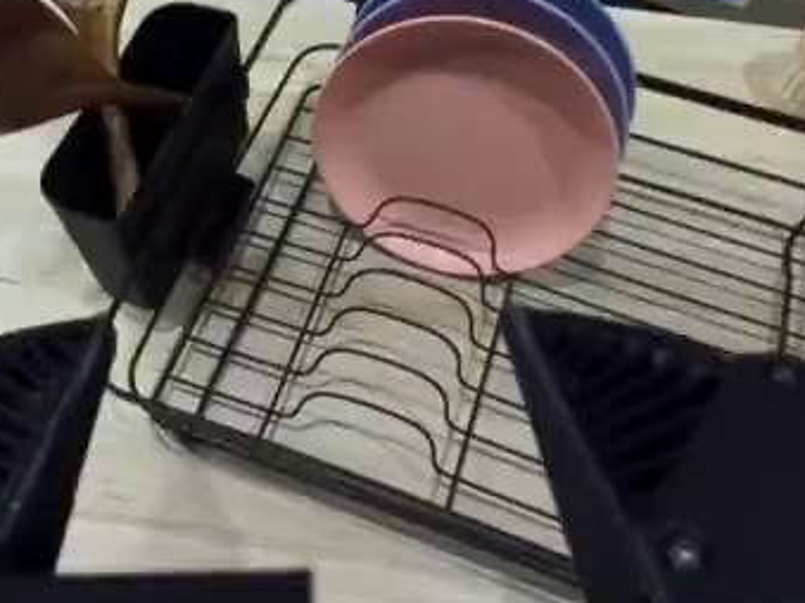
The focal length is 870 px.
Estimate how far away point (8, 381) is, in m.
0.160
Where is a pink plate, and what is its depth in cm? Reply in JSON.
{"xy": [464, 129], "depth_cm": 50.2}
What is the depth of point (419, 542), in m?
0.472
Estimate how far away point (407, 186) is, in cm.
53.6
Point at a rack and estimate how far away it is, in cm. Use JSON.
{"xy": [321, 362], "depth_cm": 52.3}
